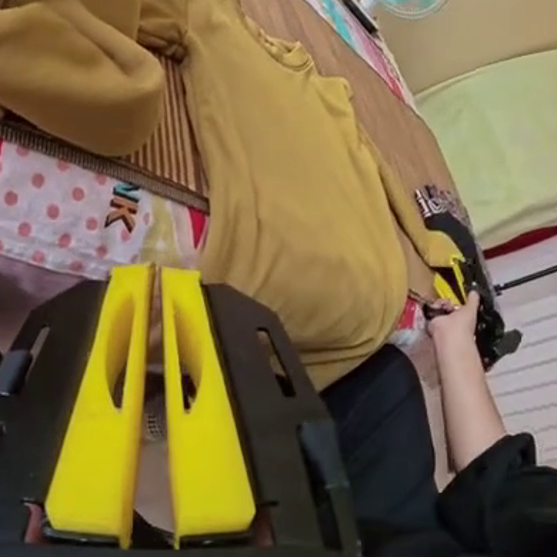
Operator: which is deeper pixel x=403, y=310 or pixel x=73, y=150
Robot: pixel x=403, y=310
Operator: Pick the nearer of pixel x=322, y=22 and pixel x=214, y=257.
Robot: pixel x=214, y=257
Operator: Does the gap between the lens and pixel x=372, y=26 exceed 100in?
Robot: no
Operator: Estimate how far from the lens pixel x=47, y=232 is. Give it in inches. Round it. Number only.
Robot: 9
